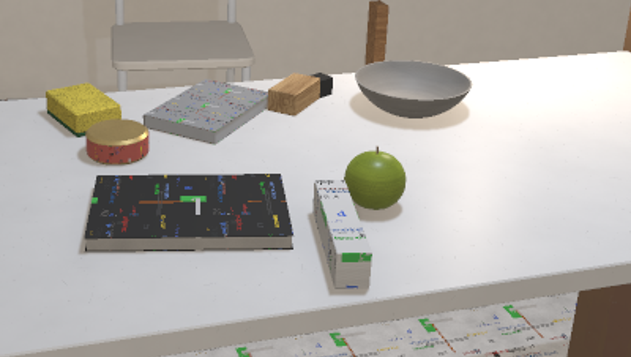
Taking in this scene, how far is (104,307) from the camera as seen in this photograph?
0.939 metres

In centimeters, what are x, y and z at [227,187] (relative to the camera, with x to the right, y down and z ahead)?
(-10.8, 1.1, 115.3)

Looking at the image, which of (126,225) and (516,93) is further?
(516,93)

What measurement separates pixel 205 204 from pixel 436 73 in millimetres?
555

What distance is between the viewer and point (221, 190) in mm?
1145

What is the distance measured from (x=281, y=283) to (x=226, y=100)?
480 millimetres

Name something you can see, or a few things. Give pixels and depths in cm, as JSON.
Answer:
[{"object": "book", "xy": [207, 111], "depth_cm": 136.5}, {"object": "sponge", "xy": [81, 108], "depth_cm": 131.1}, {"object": "can", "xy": [117, 141], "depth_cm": 121.8}, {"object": "block", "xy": [294, 93], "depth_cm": 140.4}]

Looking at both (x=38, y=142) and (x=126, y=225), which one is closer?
(x=126, y=225)

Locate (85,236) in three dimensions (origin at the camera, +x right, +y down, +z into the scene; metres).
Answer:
(-0.254, 0.064, 1.027)

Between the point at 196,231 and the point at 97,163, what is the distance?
0.838ft

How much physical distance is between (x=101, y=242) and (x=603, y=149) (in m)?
0.733

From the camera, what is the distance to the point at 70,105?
4.330 feet

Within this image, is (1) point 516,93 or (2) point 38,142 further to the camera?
(1) point 516,93

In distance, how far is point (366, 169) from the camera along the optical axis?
1.121 metres

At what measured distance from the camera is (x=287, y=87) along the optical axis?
142.7 centimetres

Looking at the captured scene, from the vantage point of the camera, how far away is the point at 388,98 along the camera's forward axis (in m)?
1.380

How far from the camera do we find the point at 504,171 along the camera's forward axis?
127.8 centimetres

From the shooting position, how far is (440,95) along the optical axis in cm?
149.2
